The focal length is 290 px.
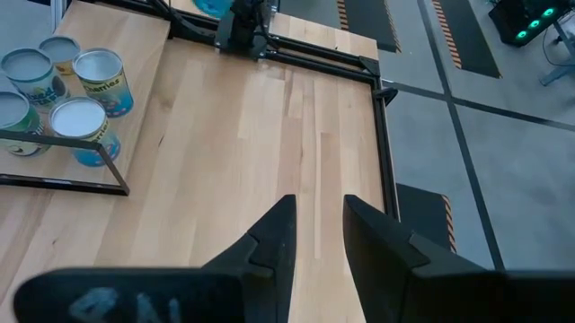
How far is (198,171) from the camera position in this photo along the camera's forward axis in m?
0.56

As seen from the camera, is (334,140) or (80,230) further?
(334,140)

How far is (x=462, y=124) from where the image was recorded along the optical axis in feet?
7.13

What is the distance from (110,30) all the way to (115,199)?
36.5 cm

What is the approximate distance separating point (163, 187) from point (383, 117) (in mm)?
546

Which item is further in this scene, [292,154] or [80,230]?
[292,154]

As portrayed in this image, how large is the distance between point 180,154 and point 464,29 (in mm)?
3259

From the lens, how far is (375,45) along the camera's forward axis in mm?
888

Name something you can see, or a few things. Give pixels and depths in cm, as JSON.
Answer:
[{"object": "black frame bar", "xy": [63, 184], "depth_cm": 47.0}]

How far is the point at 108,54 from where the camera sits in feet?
1.52

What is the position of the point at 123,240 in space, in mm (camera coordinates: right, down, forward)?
(-270, 133, 477)

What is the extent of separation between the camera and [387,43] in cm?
239.1

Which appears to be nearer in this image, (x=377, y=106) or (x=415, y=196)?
(x=377, y=106)

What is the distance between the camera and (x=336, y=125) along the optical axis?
27.89 inches

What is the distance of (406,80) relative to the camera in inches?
87.95

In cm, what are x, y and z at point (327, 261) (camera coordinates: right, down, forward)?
(7.7, 19.3, 55.0)

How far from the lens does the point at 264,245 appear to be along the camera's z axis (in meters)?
0.07

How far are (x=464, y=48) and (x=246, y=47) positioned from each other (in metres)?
2.73
